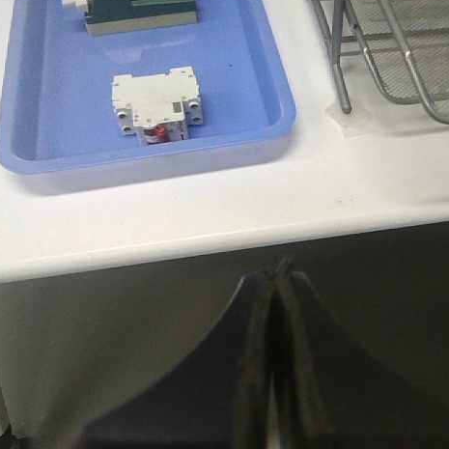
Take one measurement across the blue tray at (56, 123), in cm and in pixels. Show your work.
Real span ≈ 26.0 cm
Edges: (5, 79), (286, 79)
Span in the image = 286 - 5 = 281 px
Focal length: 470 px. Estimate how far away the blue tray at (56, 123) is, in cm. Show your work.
Depth = focal length * real span / span in the image = 470 * 26.0 / 281 = 43.5 cm
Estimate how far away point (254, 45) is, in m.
0.497
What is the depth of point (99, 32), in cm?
51.5
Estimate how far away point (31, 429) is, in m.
1.001
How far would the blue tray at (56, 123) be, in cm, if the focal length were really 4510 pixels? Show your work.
Depth = focal length * real span / span in the image = 4510 * 26.0 / 281 = 417.3 cm
